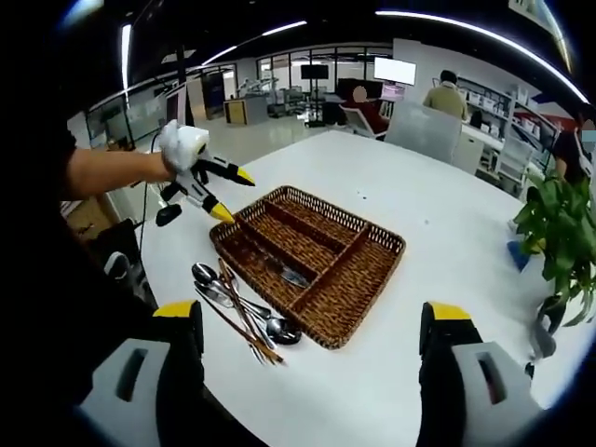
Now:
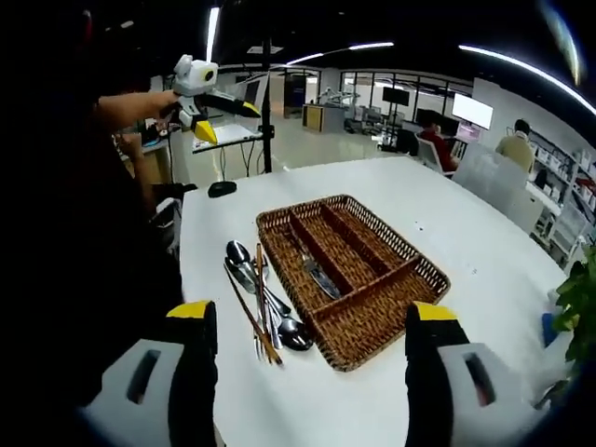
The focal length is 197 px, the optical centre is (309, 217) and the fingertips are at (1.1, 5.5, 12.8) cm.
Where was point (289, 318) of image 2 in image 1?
[272, 319]
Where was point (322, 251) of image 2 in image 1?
[278, 248]
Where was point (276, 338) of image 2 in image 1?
[267, 340]
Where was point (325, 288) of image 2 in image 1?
[292, 280]
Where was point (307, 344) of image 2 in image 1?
[296, 335]
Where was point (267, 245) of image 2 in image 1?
[227, 257]
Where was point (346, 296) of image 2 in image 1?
[314, 282]
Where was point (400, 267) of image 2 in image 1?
[354, 240]
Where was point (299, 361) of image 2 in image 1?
[295, 353]
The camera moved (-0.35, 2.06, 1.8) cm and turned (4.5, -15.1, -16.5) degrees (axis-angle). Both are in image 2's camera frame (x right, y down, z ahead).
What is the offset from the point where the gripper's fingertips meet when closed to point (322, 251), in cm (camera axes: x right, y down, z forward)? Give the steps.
Match in image 1: (278, 248)
Lens distortion: too large to triangulate
Depth: about 35.6 cm
Right of the camera: about 2.4 cm
Down from the camera: about 6.3 cm
From the fingertips = (right, down, depth) - fingertips = (2.4, 6.3, 35.6) - (1.1, 5.5, 12.8) = (1.3, 0.8, 22.8) cm
Between the fingers? no
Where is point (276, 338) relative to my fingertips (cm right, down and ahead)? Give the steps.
Match in image 1: (267, 340)
Lens distortion: too large to triangulate
Depth: about 25.2 cm
Right of the camera: about -5.1 cm
Down from the camera: about 18.1 cm
From the fingertips = (right, down, depth) - fingertips = (-5.1, 18.1, 25.2) - (1.1, 5.5, 12.8) = (-6.2, 12.6, 12.4) cm
Between the fingers? no
